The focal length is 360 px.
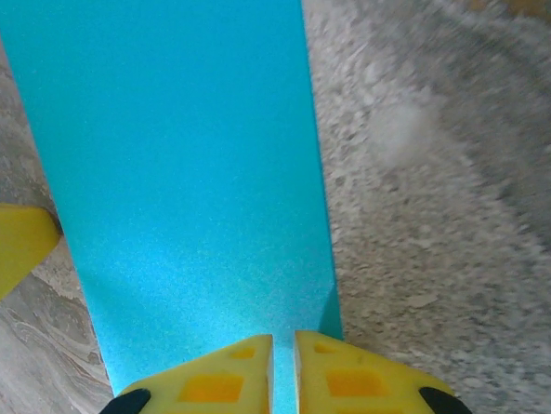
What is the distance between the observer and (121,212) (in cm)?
11.4

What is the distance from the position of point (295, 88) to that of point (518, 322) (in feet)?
0.205

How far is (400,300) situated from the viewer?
0.078m

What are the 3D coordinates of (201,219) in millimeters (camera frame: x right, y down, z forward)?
(-20, 3, 98)

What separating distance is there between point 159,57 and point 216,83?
0.018 metres

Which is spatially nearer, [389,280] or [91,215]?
[389,280]

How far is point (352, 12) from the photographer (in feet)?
0.216

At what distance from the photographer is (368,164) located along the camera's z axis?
0.238ft

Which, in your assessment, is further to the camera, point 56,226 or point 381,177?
point 56,226

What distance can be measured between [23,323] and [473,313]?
21.2 cm

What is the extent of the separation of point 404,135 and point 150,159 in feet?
0.219

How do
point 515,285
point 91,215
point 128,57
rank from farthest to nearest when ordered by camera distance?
point 91,215, point 128,57, point 515,285

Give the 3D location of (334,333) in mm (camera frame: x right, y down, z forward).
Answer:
(14, 31, 89)

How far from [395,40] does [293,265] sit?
53 mm

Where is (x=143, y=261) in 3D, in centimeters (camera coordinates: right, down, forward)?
(-4.2, 1.8, 11.6)

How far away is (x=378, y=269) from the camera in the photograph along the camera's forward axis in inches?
3.08

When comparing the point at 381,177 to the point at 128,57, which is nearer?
the point at 381,177

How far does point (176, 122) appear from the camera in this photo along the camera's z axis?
0.302 feet

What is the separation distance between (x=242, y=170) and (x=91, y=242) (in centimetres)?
7.2

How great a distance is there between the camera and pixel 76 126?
0.368ft

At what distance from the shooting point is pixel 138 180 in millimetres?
106

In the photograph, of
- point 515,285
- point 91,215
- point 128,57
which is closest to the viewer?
point 515,285

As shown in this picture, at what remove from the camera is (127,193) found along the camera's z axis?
110 mm
